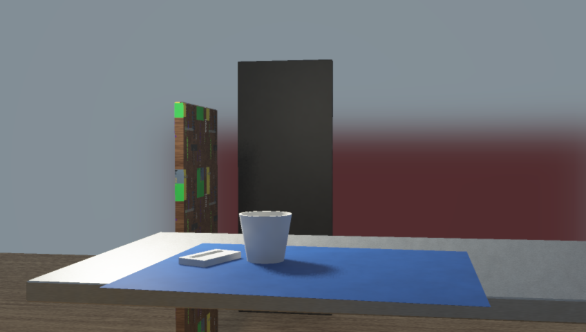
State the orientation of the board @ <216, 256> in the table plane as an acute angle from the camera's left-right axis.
about 59 degrees

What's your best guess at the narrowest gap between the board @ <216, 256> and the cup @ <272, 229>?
about 16 mm

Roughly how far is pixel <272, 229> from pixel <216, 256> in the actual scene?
about 101 mm

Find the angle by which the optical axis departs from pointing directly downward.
about 88 degrees

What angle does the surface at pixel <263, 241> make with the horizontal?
about 80 degrees

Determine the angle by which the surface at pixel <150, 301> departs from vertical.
about 2 degrees

